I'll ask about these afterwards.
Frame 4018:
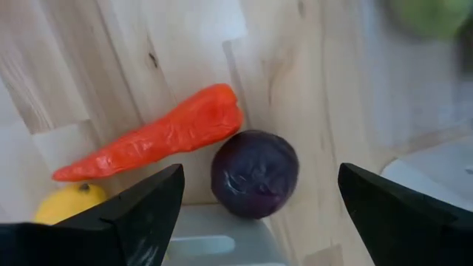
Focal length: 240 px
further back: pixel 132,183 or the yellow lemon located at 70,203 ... pixel 132,183
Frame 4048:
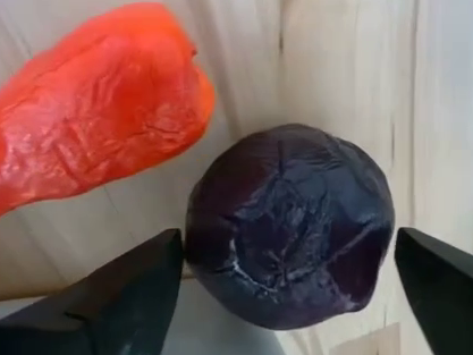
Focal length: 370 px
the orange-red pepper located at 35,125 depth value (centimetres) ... 8.4
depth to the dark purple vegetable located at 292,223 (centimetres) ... 9.3
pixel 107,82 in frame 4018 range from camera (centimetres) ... 17.3
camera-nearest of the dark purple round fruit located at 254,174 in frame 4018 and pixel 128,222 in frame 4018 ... pixel 128,222 in frame 4018
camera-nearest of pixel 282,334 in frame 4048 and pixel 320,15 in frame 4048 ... pixel 320,15 in frame 4048
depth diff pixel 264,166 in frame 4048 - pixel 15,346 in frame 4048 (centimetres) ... 5.1
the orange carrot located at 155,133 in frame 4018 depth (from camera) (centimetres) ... 15.8
